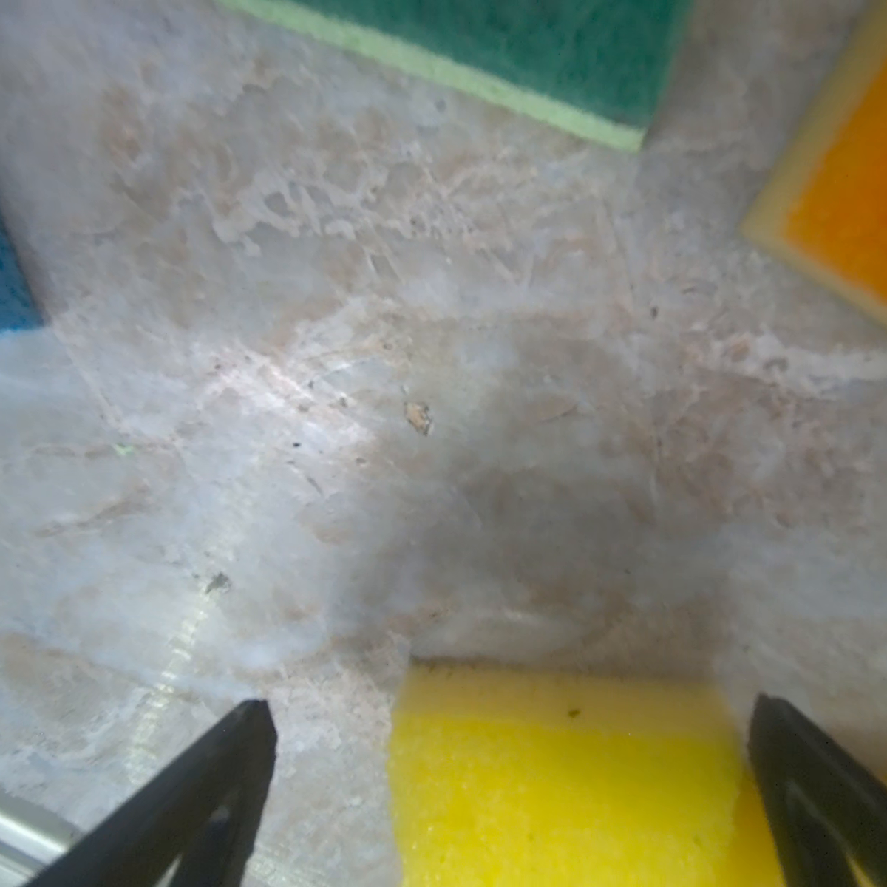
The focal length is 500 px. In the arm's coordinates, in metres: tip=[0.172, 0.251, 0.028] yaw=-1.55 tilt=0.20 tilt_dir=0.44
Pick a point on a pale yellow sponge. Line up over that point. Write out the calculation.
Pale yellow sponge: at (566, 780)
Where the gripper would land: (507, 708)
Offset right in the image ~ 0.012 m
Offset up in the image ~ -0.012 m
Image right, in the arm's axes = (cos(yaw), sin(yaw)) = (cos(-1.55), sin(-1.55)) = (0.021, -1.000)
Image up, in the arm's axes = (-sin(yaw), cos(yaw)) = (1.000, 0.021)
Move = offset right * image right + offset up * image up = 0.012 * (0.021, -1.000) + (-0.012) * (1.000, 0.021) = (-0.012, -0.012) m
Target = tip + move = (0.172, 0.251) + (-0.012, -0.012) = (0.160, 0.239) m
Distance to move = sqrt((-0.012)**2 + (-0.012)**2) = 0.017 m
Lined up before the move (within 0.02 m)? 0.017 < 0.02, so yes
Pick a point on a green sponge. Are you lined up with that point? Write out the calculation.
Green sponge: at (571, 63)
Where the gripper would land: (507, 708)
Offset right in the image ~ 0.008 m
Offset up in the image ~ 0.101 m
Image right, in the arm's axes = (cos(yaw), sin(yaw)) = (cos(-1.55), sin(-1.55)) = (0.021, -1.000)
Image up, in the arm's axes = (-sin(yaw), cos(yaw)) = (1.000, 0.021)
Move = offset right * image right + offset up * image up = 0.008 * (0.021, -1.000) + 0.101 * (1.000, 0.021) = (0.101, -0.006) m
Target = tip + move = (0.172, 0.251) + (0.101, -0.006) = (0.273, 0.245) m
Distance to move = sqrt(0.101**2 + (-0.006)**2) = 0.101 m
Lined up (within 0.02 m)? 0.101 >= 0.02, so no
